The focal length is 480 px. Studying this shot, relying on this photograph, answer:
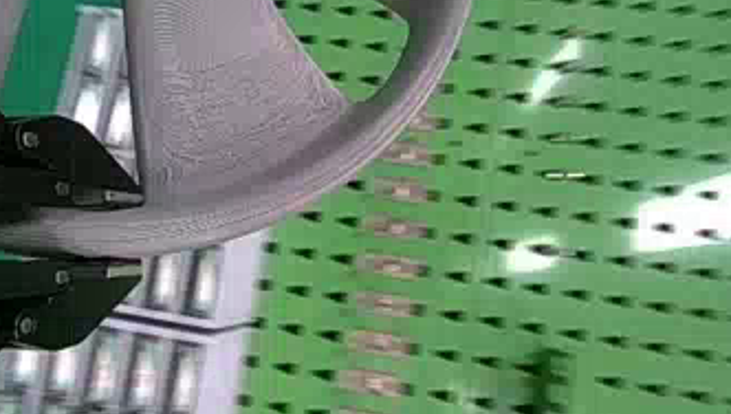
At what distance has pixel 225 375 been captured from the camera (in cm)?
51.8

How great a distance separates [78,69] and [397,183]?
0.399 meters

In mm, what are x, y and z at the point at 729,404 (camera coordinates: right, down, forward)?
(433, 236, 580)

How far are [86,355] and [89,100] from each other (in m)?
0.272

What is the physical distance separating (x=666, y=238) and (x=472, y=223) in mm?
240

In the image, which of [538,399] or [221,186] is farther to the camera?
[538,399]

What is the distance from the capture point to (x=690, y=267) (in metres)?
0.610

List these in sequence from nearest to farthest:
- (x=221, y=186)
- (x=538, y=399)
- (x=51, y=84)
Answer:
(x=221, y=186), (x=51, y=84), (x=538, y=399)

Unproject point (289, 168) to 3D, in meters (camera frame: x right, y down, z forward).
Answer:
(-0.024, -0.012, 0.146)

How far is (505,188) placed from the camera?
63.2cm

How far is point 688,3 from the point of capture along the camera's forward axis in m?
0.677

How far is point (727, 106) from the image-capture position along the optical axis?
64.8 centimetres

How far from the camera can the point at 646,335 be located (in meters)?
0.594

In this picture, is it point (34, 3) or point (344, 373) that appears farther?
point (344, 373)

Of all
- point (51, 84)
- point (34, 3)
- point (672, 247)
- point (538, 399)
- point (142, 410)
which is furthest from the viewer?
point (672, 247)

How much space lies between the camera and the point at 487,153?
2.105ft

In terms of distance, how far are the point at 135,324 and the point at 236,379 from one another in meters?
0.165

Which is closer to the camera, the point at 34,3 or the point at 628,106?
the point at 34,3

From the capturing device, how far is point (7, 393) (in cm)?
43.5

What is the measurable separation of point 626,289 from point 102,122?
646 millimetres

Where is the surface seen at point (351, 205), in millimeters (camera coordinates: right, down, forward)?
(-20, -1, 631)

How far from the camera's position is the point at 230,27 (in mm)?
144

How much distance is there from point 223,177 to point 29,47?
0.457 meters
